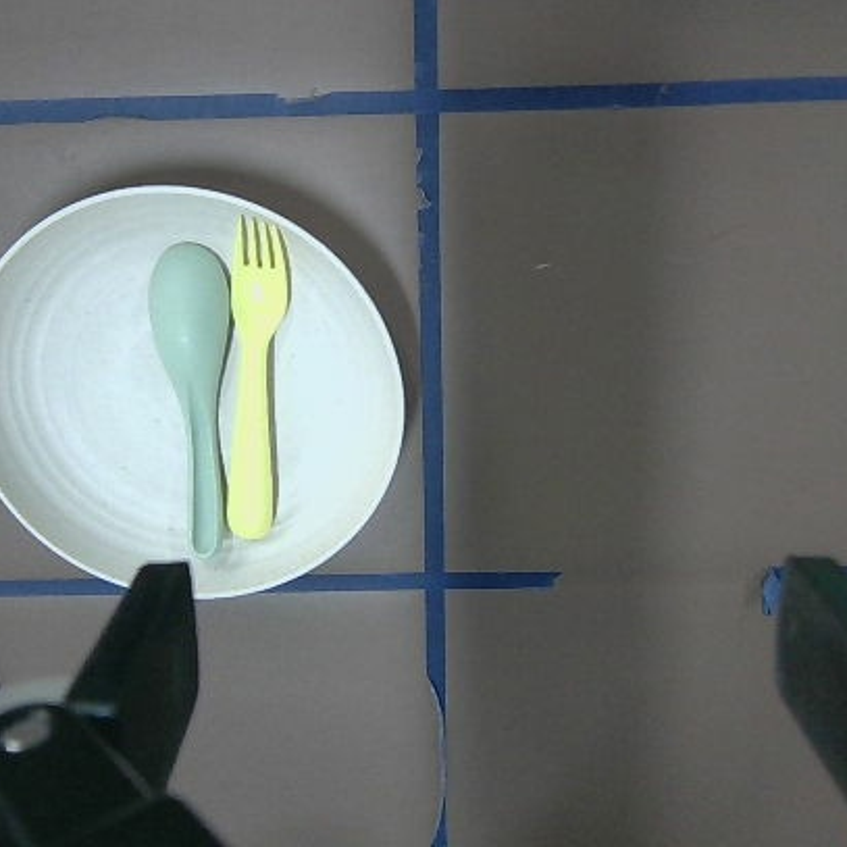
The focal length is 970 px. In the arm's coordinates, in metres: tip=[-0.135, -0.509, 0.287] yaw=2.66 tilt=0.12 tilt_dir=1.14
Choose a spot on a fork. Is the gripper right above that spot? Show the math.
Fork: pixel (261, 284)
Going straight down, the gripper lands at: (449, 225)
Gap right in the image ~ -0.084 m
Gap up in the image ~ -0.023 m
Image right, in the arm's axes = (cos(yaw), sin(yaw)) = (cos(2.66), sin(2.66)) = (-0.886, 0.463)
Image up, in the arm's axes = (-sin(yaw), cos(yaw)) = (-0.463, -0.886)
Move = gap right * image right + gap up * image up = -0.084 * (-0.886, 0.463) + (-0.023) * (-0.463, -0.886) = (0.085, -0.019) m
Goal = tip + move = (-0.135, -0.509) + (0.085, -0.019) = (-0.050, -0.528) m
Distance to move = sqrt(0.085**2 + (-0.019)**2) = 0.087 m
Lined up (within 0.02 m)? 0.087 >= 0.02, so no
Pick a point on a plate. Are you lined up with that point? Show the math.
Plate: pixel (71, 411)
Going straight down, the gripper lands at: (449, 225)
Gap right in the image ~ -0.180 m
Gap up in the image ~ -0.085 m
Image right, in the arm's axes = (cos(yaw), sin(yaw)) = (cos(2.66), sin(2.66)) = (-0.886, 0.463)
Image up, in the arm's axes = (-sin(yaw), cos(yaw)) = (-0.463, -0.886)
Move = gap right * image right + gap up * image up = -0.180 * (-0.886, 0.463) + (-0.085) * (-0.463, -0.886) = (0.199, -0.008) m
Goal = tip + move = (-0.135, -0.509) + (0.199, -0.008) = (0.064, -0.517) m
Distance to move = sqrt(0.199**2 + (-0.008)**2) = 0.199 m
Lined up (within 0.02 m)? 0.199 >= 0.02, so no
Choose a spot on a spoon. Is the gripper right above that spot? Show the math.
Spoon: pixel (186, 290)
Going straight down, the gripper lands at: (449, 225)
Gap right in the image ~ -0.117 m
Gap up in the image ~ -0.024 m
Image right, in the arm's axes = (cos(yaw), sin(yaw)) = (cos(2.66), sin(2.66)) = (-0.886, 0.463)
Image up, in the arm's axes = (-sin(yaw), cos(yaw)) = (-0.463, -0.886)
Move = gap right * image right + gap up * image up = -0.117 * (-0.886, 0.463) + (-0.024) * (-0.463, -0.886) = (0.115, -0.033) m
Goal = tip + move = (-0.135, -0.509) + (0.115, -0.033) = (-0.020, -0.542) m
Distance to move = sqrt(0.115**2 + (-0.033)**2) = 0.120 m
Lined up (within 0.02 m)? 0.120 >= 0.02, so no
